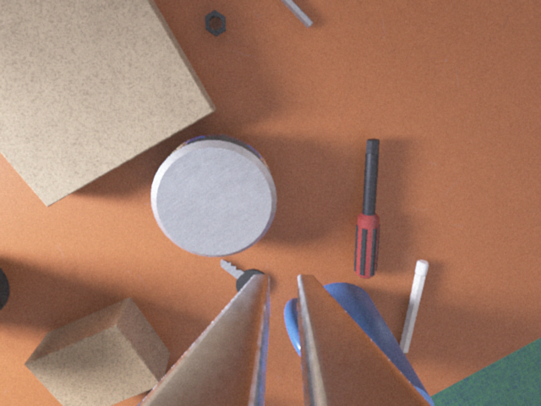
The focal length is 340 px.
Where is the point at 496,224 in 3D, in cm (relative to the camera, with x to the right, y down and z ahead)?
(19.6, 1.9, 29.4)

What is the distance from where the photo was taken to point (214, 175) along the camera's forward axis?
0.222 metres

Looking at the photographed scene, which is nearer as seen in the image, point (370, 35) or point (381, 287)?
point (370, 35)

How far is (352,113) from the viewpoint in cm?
25.1

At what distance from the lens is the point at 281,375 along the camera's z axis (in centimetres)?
33.1

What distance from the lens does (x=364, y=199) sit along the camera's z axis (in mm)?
263

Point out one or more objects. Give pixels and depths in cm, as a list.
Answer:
- key (239, 273): 28.5 cm
- screwdriver (368, 216): 26.4 cm
- can (214, 196): 22.7 cm
- box (89, 89): 20.6 cm
- nut (215, 15): 21.6 cm
- pencil (413, 304): 30.5 cm

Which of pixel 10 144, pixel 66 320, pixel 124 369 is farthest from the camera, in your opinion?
pixel 66 320

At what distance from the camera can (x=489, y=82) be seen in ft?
0.825

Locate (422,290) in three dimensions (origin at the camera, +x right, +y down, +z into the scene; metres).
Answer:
(0.139, 0.080, 0.311)

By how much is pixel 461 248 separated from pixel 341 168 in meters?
0.136

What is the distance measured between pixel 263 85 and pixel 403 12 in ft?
0.350

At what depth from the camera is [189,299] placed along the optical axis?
29.3 cm

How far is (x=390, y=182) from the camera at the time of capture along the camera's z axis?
27.2 cm

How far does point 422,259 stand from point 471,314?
86 millimetres

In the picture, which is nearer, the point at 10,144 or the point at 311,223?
the point at 10,144

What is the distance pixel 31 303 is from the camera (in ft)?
0.922

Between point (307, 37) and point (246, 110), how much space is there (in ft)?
0.209
